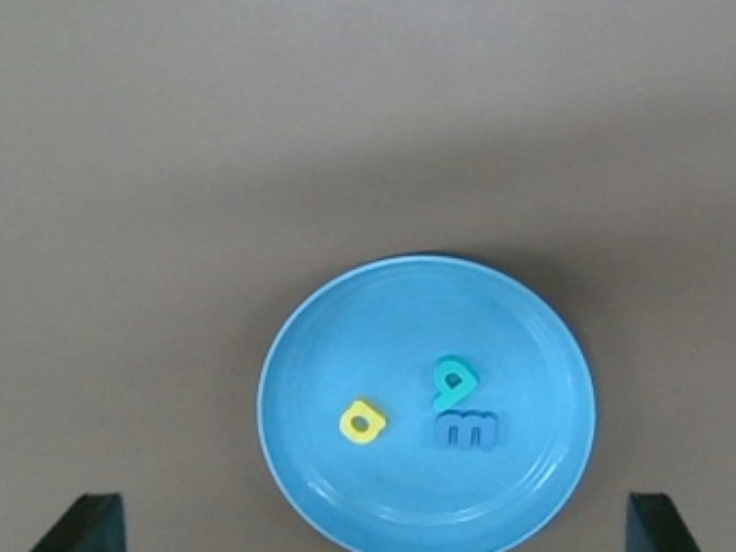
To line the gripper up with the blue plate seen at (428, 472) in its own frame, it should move 0.8 centimeters right and 14.0 centimeters down.
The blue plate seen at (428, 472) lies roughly 37.1 centimeters from the fingertips.
